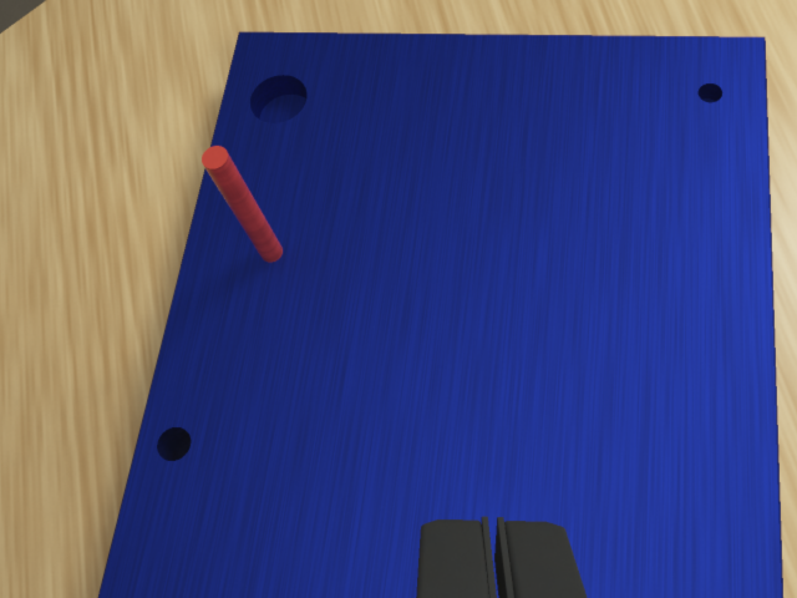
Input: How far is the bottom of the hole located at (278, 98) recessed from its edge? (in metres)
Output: 0.01
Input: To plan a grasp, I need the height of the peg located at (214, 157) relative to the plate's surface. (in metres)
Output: 0.04
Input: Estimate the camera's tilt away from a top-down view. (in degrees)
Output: 26
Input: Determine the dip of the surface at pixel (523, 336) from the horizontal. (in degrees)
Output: 0
